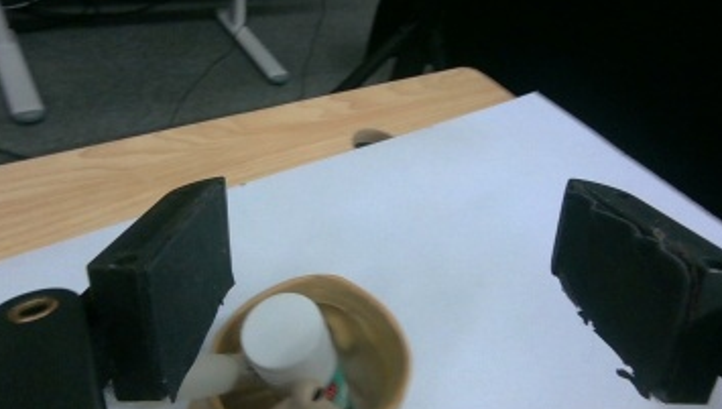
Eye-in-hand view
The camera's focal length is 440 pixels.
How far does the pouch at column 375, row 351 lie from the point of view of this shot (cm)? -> Depth: 18.7 cm.
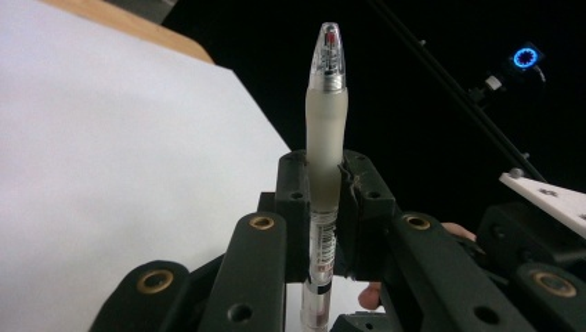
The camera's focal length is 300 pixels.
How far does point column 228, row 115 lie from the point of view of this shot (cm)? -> Depth: 44.1 cm.
